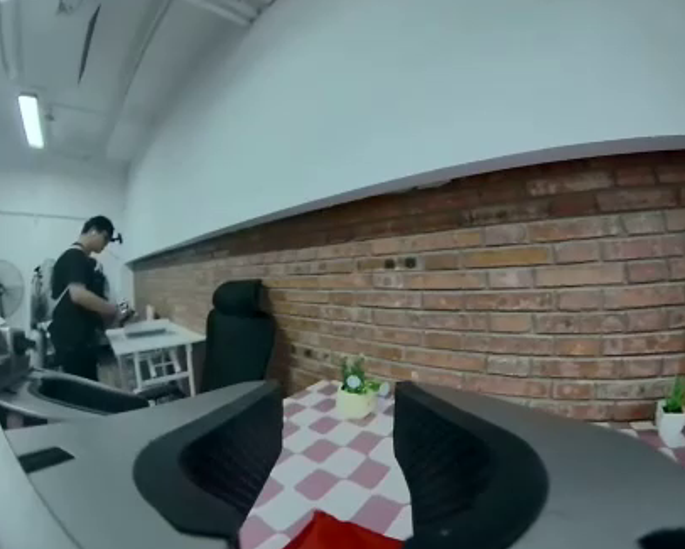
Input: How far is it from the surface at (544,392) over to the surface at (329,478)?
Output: around 573 millimetres
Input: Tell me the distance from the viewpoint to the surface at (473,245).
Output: around 664 millimetres
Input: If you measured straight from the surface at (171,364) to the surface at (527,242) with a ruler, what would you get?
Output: around 1997 millimetres
